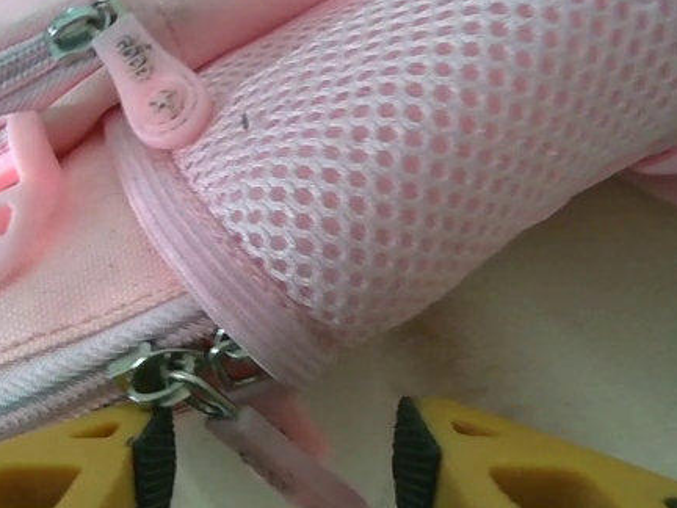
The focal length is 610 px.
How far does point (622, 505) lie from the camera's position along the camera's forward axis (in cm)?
6.7

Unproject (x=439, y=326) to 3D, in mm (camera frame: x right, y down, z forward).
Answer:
(37, 27, 237)

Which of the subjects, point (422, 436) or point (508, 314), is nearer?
point (422, 436)

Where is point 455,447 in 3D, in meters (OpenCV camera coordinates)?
(0.014, 0.023, 0.077)

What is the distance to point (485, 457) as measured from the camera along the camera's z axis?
7.5 cm

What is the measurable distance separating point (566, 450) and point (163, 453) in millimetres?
54

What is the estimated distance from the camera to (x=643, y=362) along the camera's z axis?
0.188m

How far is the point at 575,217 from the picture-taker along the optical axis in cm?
21.8

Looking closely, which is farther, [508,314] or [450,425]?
[508,314]

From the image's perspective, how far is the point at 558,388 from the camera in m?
0.201

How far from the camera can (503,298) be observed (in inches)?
8.83

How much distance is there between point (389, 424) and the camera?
0.235 m

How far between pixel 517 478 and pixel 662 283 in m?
0.140

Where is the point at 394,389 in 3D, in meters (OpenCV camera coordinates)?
(0.021, 0.051, 0.239)

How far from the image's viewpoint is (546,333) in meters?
0.210

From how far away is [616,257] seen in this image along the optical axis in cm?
20.4

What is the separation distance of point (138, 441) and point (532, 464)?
4.7 centimetres

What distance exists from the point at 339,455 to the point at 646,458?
108 millimetres

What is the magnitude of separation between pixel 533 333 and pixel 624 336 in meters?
0.028

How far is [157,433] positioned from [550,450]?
0.165 feet
